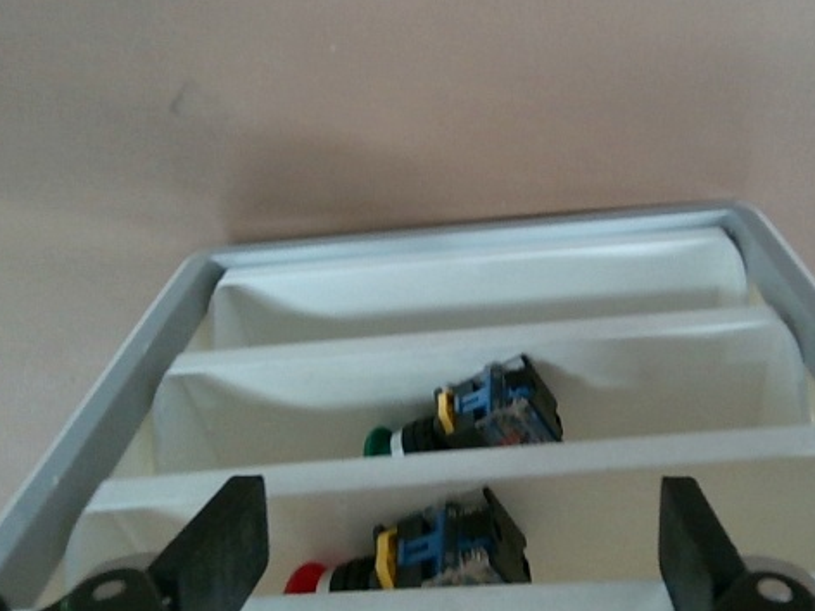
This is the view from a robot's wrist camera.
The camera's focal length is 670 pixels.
How far does the TCP still need to travel forward to reach the level of the drawers seen at (467, 361), in cm? Format: JSON
Answer:
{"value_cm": 11}
In the image seen by the wrist camera, must the arm shift upward or downward to aim at the drawers seen at (467, 361)? Format: JSON
Answer:
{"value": "up"}
